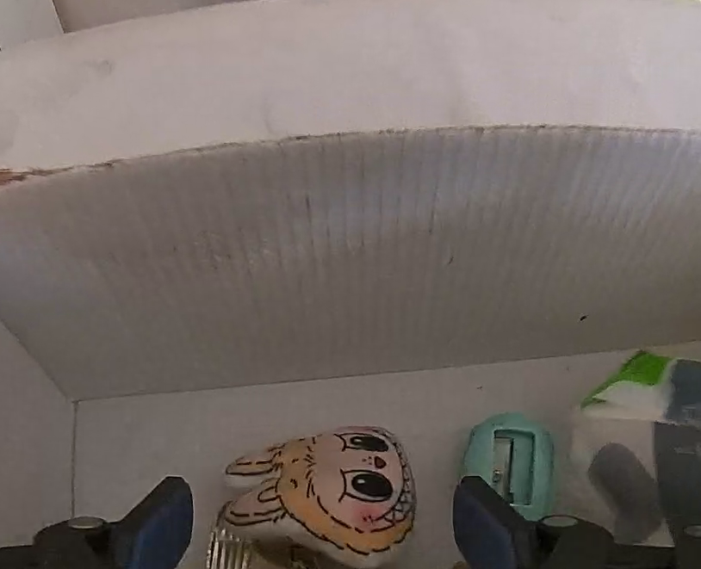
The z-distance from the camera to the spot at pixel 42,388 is 18 cm.
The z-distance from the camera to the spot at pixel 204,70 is 31 cm.
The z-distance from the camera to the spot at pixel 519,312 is 19 cm.
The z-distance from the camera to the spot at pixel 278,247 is 16 cm.
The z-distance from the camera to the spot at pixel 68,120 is 29 cm.
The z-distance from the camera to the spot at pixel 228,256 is 16 cm.
